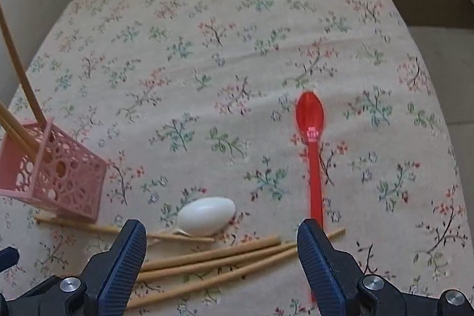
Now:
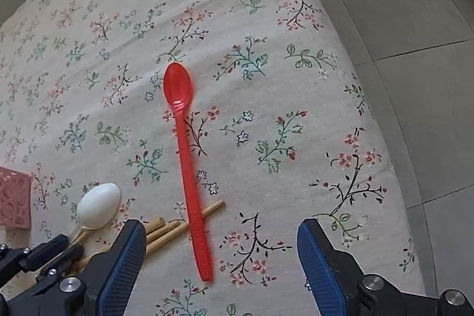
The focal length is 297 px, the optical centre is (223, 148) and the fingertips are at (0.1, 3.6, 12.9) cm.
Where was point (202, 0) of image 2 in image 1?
[330, 39]
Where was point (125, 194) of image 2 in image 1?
[238, 207]
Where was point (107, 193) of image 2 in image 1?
[218, 202]
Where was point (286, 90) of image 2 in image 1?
[405, 141]
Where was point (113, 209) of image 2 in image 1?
[225, 221]
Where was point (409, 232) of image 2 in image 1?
out of view
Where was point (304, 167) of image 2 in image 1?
[413, 210]
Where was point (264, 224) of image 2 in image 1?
[376, 254]
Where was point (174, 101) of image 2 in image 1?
[308, 128]
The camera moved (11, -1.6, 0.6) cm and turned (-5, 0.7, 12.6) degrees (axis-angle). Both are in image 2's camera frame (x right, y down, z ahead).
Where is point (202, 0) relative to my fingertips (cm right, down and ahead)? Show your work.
Match in image 1: (330, 39)
Lens distortion: too large to triangulate
Depth by eye ≈ 29.8 cm
Right of the camera ≈ -2.2 cm
Down from the camera ≈ -16.3 cm
From the fingertips = (right, down, depth) - fingertips = (-2.2, -16.3, 29.8) - (0.1, 3.6, 12.9) = (-2.3, -19.9, 16.9) cm
Would the fingertips close on that exact spot? no
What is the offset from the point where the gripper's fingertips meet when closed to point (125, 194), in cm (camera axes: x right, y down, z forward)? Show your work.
Match in image 1: (238, 207)
Lens distortion: small
Corrected for the turn = (238, 207) rotated by (5, -0.7, -12.6) degrees = (244, 176)
Parallax in x = 244 - 125 = 119 px
Pixels from centre = 244 - 223 = 21 px
Depth = (focal length * move right - pixels from centre * move ahead) / parallax = (297 * 11 - 21 * 0.6) / 119 = (3267 - 12.6) / 119 = 3254.4 / 119 = 27.3 cm
Right of the camera ≈ -9.5 cm
Down from the camera ≈ 4.4 cm
From the fingertips = (right, down, depth) - fingertips = (-9.5, 4.4, 27.3) - (0.1, 3.6, 12.9) = (-9.6, 0.8, 14.4) cm
Would the fingertips close on that exact spot? no
